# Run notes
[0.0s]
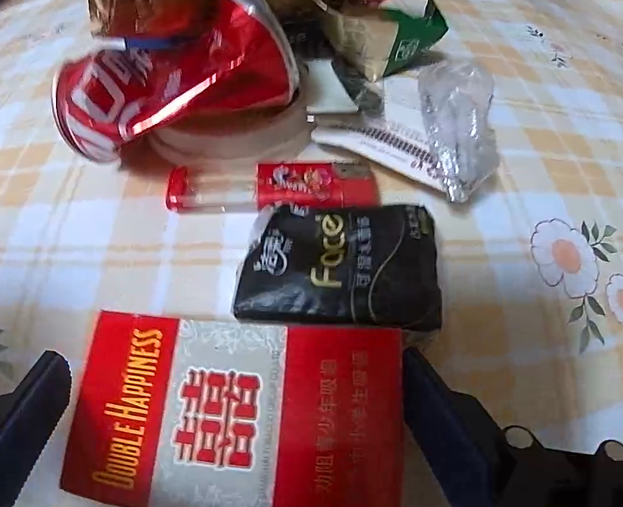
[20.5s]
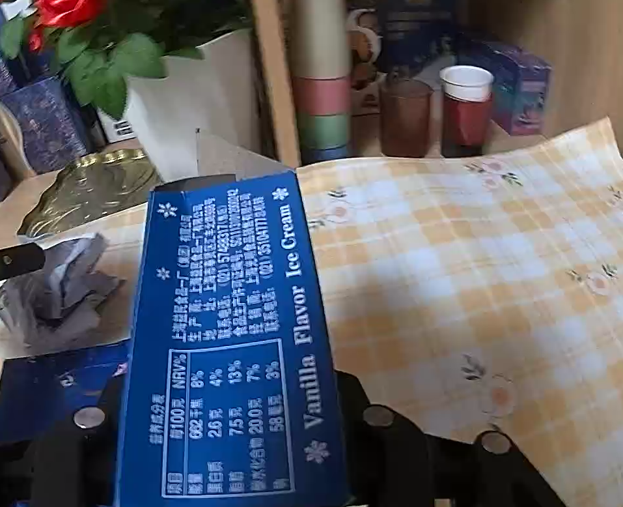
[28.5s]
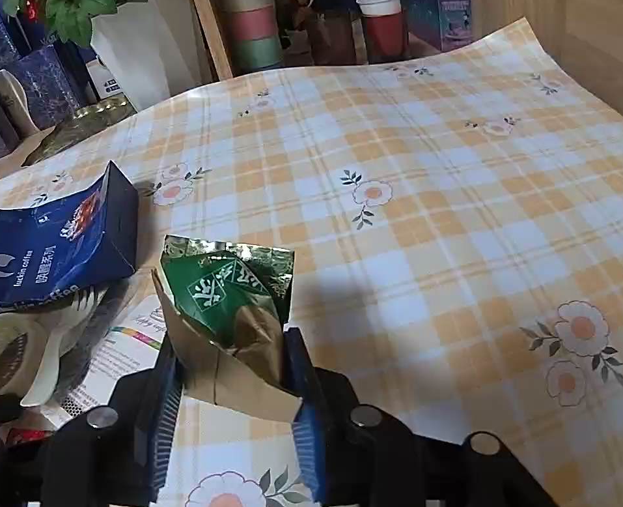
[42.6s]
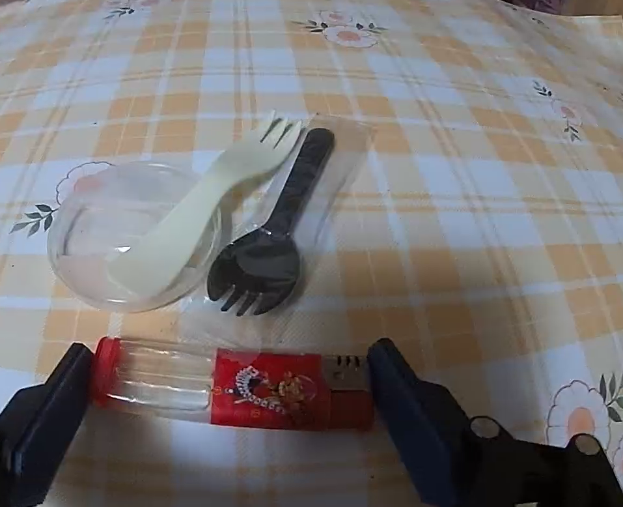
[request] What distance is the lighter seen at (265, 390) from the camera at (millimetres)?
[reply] ~107 mm
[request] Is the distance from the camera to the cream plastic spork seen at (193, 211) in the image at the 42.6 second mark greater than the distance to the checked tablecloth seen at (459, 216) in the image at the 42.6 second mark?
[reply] no
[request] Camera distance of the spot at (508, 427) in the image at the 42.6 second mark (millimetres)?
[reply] ~119 mm
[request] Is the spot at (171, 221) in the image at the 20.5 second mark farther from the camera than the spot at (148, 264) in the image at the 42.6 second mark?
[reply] no
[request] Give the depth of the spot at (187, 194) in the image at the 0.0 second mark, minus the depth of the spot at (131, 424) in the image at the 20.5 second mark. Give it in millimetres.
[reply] 87 mm
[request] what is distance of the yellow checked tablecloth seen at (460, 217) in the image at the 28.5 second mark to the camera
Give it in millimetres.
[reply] ~271 mm
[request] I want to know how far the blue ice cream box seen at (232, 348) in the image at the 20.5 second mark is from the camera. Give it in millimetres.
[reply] ~85 mm
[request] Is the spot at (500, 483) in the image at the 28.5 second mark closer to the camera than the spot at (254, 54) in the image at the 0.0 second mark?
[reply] yes
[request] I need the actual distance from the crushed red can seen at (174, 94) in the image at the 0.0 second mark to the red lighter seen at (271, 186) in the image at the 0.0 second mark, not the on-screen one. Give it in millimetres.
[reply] ~52 mm
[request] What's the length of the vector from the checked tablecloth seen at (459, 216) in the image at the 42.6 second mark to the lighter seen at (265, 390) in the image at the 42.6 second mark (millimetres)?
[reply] ~113 mm
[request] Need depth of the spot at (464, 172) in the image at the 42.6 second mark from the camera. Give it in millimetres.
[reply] ~187 mm
